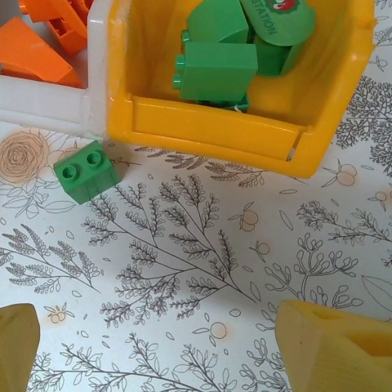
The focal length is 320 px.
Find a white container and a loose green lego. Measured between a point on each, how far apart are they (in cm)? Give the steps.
White container: pixel (12, 93), depth: about 19.2 cm
Loose green lego: pixel (87, 170), depth: about 18.6 cm
Difference across the image: about 6.6 cm
Depth difference = 19.2 - 18.6 = 0.6 cm
Total distance = sqrt(difference across the image^2 + depth difference^2) = sqrt(6.6^2 + 0.6^2) = 6.6 cm
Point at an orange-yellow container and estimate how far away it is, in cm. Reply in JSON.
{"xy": [217, 123], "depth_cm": 17.4}
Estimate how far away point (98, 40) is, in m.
0.160
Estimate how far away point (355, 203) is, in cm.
19.6
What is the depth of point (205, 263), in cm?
19.3
